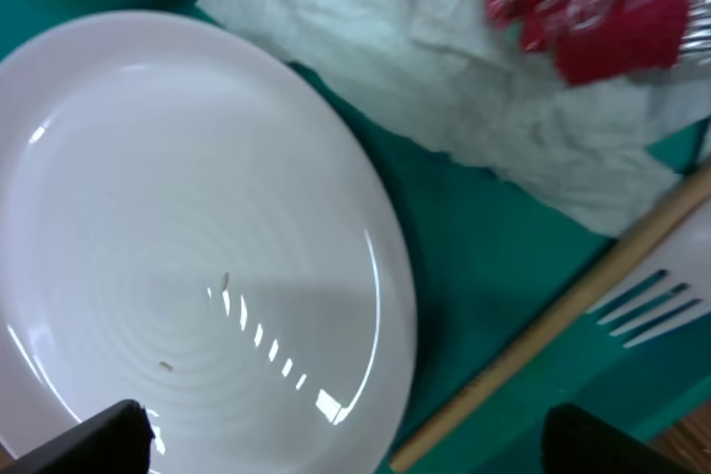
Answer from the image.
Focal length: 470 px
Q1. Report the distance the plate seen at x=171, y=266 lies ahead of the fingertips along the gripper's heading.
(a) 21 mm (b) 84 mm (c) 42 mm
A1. b

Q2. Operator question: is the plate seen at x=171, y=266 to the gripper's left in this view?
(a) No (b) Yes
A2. b

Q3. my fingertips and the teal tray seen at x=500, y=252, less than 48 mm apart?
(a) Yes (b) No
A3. b

